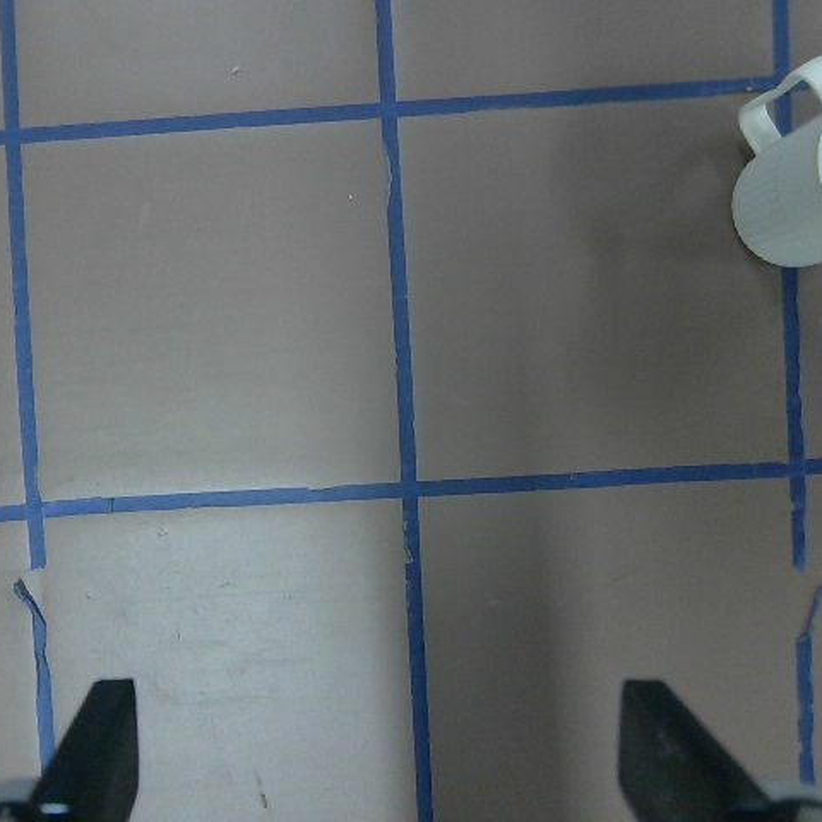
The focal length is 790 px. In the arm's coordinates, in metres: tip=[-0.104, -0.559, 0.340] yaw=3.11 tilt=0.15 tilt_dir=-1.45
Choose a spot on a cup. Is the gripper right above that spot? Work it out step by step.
Cup: at (795, 189)
Going straight down, the gripper lands at: (349, 525)
Error right in the image ≈ 0.238 m
Error up in the image ≈ 0.181 m
Image right, in the arm's axes = (cos(yaw), sin(yaw)) = (cos(3.11), sin(3.11)) = (-1.000, 0.032)
Image up, in the arm's axes = (-sin(yaw), cos(yaw)) = (-0.032, -1.000)
Move = error right × image right + error up × image up = 0.238 × (-1.000, 0.032) + 0.181 × (-0.032, -1.000) = (-0.244, -0.173) m
New position = tip + move = (-0.104, -0.559) + (-0.244, -0.173) = (-0.348, -0.732) m
Distance to move = √((-0.244)² + (-0.173)²) = 0.299 m
Lined up (within 0.02 m)? 0.299 ≥ 0.02, so no
